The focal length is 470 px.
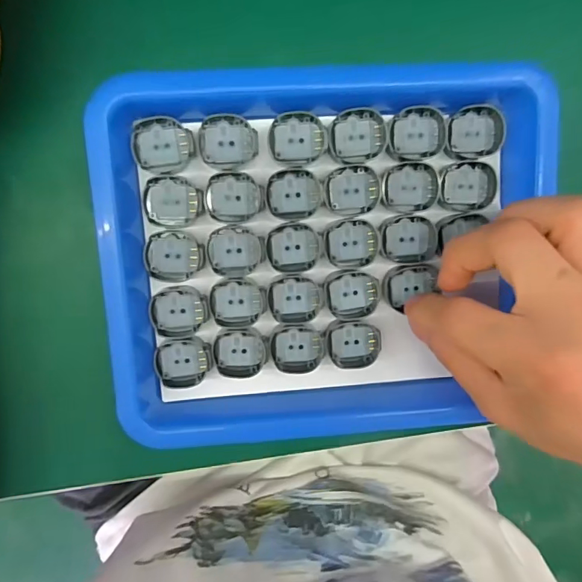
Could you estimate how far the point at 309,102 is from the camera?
0.237 meters

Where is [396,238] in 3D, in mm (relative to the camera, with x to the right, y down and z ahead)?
(54, -27, 241)

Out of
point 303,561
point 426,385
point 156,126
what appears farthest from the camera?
point 303,561

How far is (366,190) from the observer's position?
0.235m

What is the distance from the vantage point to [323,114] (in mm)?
234

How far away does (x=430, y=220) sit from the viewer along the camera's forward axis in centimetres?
23.9

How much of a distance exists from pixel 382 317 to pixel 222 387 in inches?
3.65

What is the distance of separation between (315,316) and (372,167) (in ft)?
0.263

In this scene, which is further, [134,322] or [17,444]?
[17,444]

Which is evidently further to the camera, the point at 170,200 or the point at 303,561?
the point at 303,561

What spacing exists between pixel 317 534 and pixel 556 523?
42.09 inches

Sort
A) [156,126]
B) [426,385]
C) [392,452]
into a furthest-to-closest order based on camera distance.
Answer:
1. [392,452]
2. [426,385]
3. [156,126]

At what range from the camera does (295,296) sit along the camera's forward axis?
0.792ft

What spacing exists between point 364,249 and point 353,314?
1.34 inches

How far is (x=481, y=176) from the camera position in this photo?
23.9 centimetres

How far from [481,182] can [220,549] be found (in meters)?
0.252

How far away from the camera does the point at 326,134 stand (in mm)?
229

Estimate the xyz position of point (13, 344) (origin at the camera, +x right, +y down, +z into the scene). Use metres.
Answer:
(-0.143, 0.028, 0.242)

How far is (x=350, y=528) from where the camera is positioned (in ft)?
1.007

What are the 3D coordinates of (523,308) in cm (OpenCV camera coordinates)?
(9.4, 0.7, 19.0)

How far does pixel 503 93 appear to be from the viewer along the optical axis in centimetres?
22.9

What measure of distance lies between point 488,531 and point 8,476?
1.003ft
